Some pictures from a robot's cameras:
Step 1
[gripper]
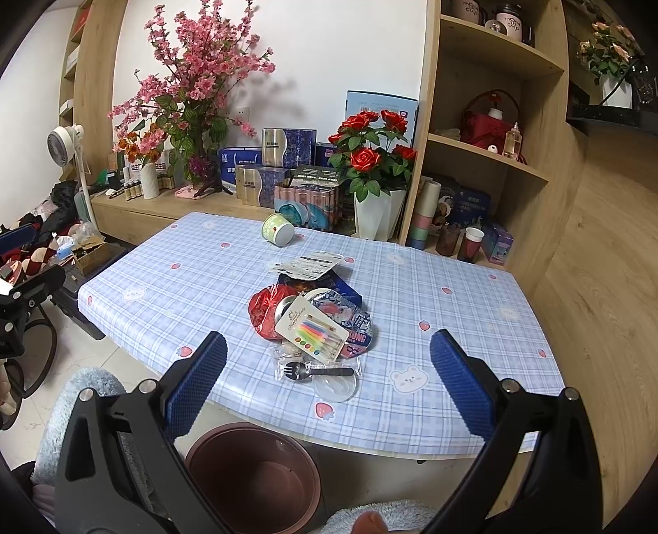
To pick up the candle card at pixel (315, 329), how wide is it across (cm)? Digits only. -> 6.8
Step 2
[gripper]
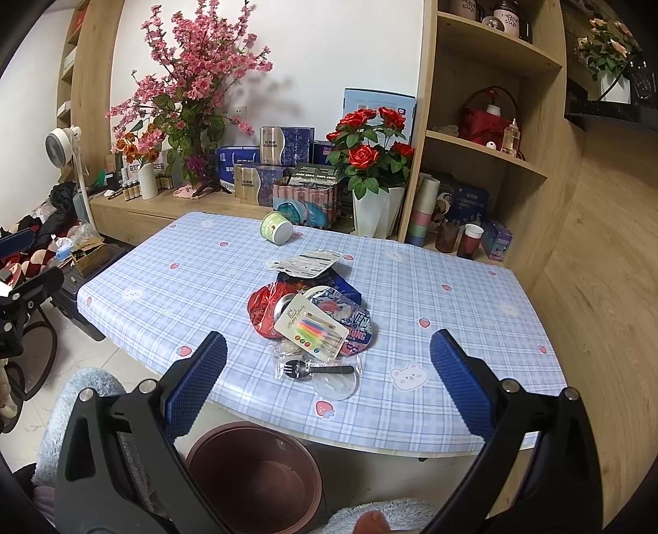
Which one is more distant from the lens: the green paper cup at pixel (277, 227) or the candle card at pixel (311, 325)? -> green paper cup
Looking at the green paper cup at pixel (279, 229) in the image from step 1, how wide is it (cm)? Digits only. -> 9.2
